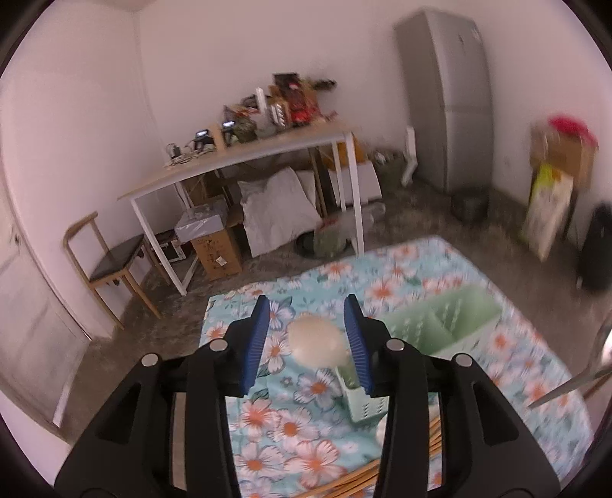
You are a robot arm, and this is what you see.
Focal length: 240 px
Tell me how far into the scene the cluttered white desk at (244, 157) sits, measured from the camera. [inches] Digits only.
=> 35.9
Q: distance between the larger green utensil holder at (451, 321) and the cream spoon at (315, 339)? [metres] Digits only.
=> 0.172
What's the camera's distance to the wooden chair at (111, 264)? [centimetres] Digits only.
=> 98.6
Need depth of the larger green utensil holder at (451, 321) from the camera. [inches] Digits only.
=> 9.4
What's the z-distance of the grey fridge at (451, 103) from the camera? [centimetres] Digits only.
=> 133.5
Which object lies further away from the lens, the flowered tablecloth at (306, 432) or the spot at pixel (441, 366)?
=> flowered tablecloth at (306, 432)
